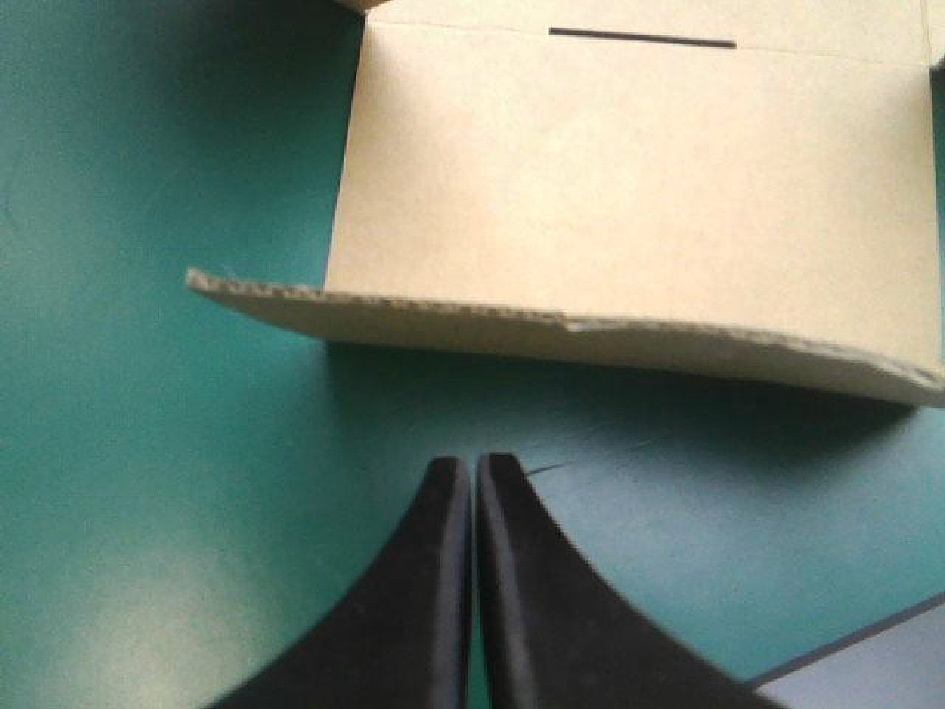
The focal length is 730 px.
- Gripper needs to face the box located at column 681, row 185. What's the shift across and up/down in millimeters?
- 65 millimetres right and 31 millimetres up.
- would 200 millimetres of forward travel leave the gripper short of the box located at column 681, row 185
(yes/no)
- no
